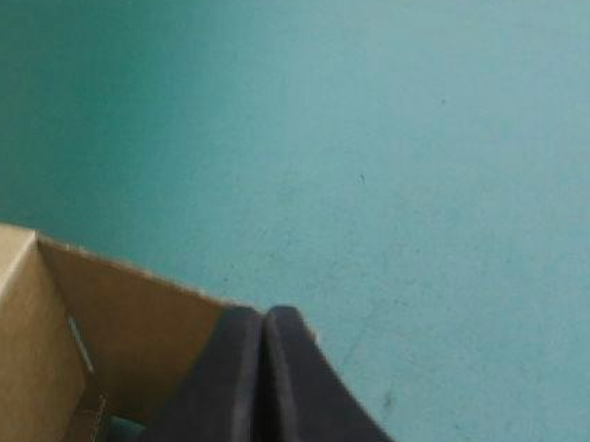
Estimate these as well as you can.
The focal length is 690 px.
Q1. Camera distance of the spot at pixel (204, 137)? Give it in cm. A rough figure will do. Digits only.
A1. 48

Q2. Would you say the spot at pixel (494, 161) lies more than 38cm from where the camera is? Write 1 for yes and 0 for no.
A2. 1

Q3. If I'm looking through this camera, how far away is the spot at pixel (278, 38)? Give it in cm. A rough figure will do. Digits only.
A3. 52

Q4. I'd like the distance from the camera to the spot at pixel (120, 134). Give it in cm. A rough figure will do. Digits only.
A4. 47

